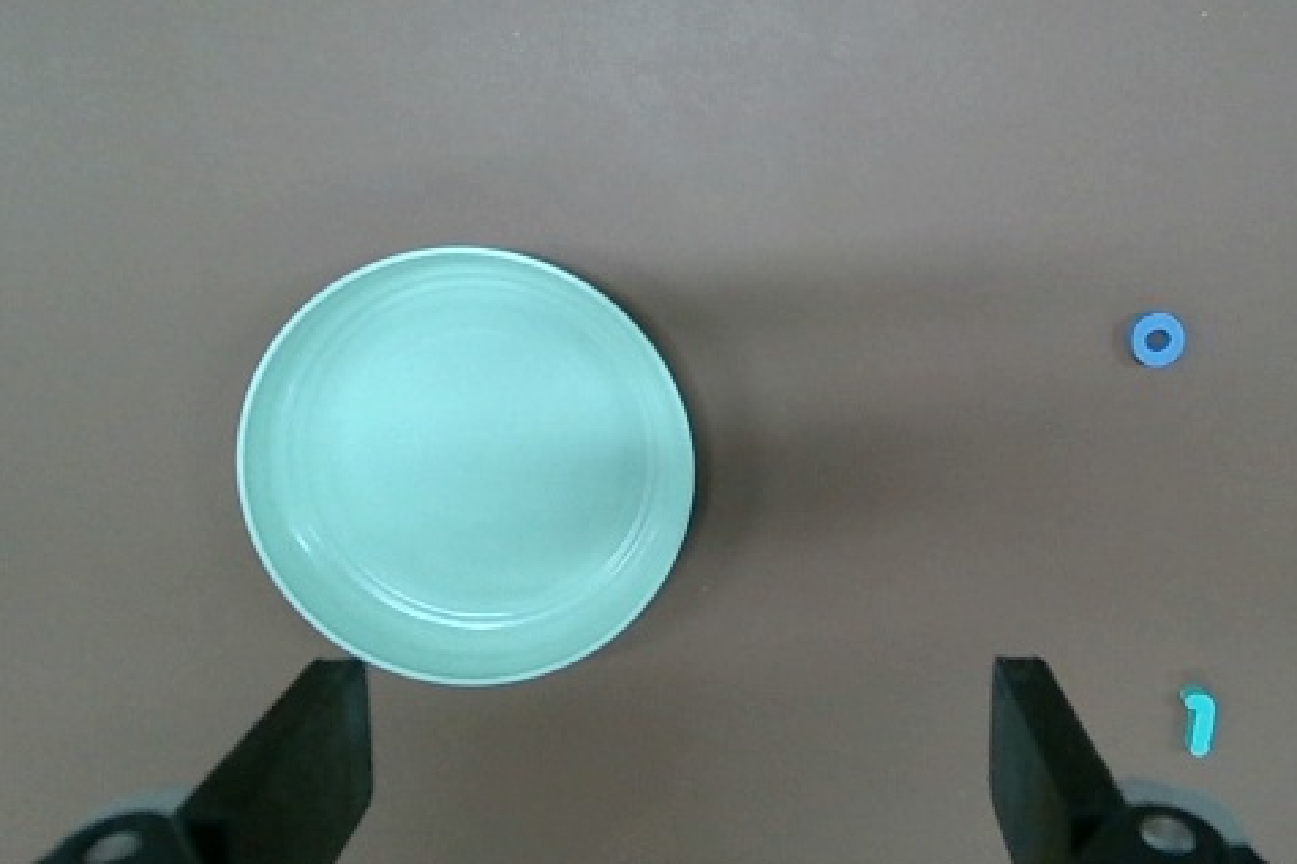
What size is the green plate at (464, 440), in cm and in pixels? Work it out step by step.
Real size ≈ 19.9 cm
Edges: (238, 466), (693, 466)
Apparent size = 693 - 238 = 455 px
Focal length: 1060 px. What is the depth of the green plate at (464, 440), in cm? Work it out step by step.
Depth = focal length × real size / apparent size = 1060 × 19.9 / 455 = 46.4 cm
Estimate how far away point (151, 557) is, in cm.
48.9
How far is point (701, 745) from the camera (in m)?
0.51
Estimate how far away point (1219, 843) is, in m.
0.10
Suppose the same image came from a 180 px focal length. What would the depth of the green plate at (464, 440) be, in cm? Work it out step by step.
Depth = focal length × real size / apparent size = 180 × 19.9 / 455 = 7.9 cm
